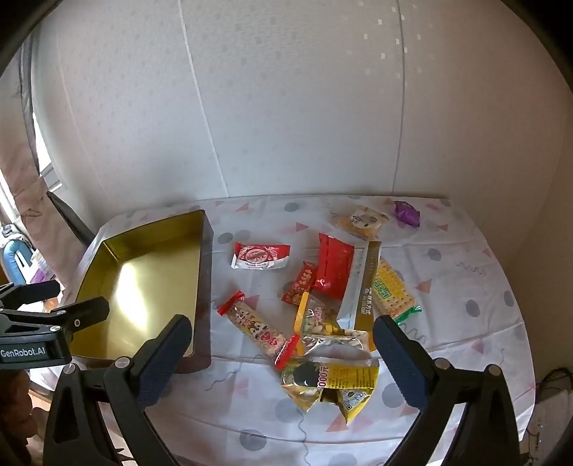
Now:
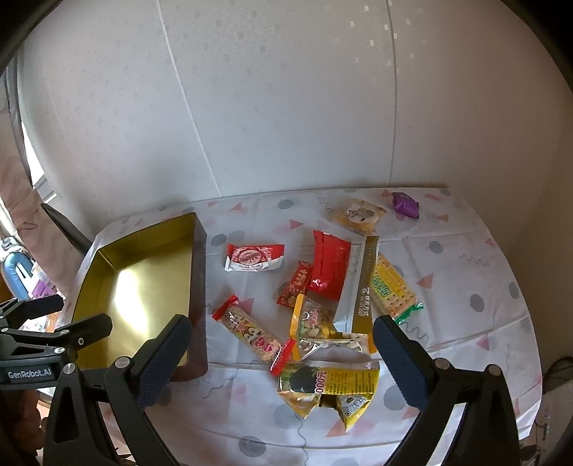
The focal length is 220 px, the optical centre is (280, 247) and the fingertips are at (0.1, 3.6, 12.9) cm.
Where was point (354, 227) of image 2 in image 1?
[357, 232]
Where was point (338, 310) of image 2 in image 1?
[342, 309]
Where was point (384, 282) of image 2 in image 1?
[385, 285]
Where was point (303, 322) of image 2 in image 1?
[307, 319]
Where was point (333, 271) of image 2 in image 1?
[336, 272]
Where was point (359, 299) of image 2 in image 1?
[362, 298]
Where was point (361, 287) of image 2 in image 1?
[364, 288]
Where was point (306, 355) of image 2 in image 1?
[309, 350]
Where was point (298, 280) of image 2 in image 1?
[303, 279]
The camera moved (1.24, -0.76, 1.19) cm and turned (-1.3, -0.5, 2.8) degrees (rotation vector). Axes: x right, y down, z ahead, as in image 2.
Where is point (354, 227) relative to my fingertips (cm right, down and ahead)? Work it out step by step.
Match in image 1: (357, 232)
Lens distortion: small
Corrected for the turn = (357, 232) rotated by (1.3, 0.5, -2.8) degrees = (358, 223)
Shift in x = 358 - 354 = 4 px, too small to triangulate
Depth ~ 33.6 cm
Right of the camera ~ 11.8 cm
Down from the camera ~ -3.2 cm
Offset = (right, down, depth) - fingertips = (11.8, -3.2, 33.6) - (0.1, 3.6, 12.9) = (11.7, -6.8, 20.7) cm
Is that point where the fingertips would close? no
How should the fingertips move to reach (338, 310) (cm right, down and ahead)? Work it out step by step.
Match in image 1: (342, 309)
Lens distortion: small
Corrected for the turn = (342, 309) rotated by (1.3, 0.5, -2.8) degrees = (347, 301)
Shift in x = 347 - 338 = 9 px, too small to triangulate
Depth ~ 22.3 cm
Right of the camera ~ 6.3 cm
Down from the camera ~ 6.7 cm
Offset = (right, down, depth) - fingertips = (6.3, 6.7, 22.3) - (0.1, 3.6, 12.9) = (6.2, 3.1, 9.4) cm
Is that point where the fingertips would close? no
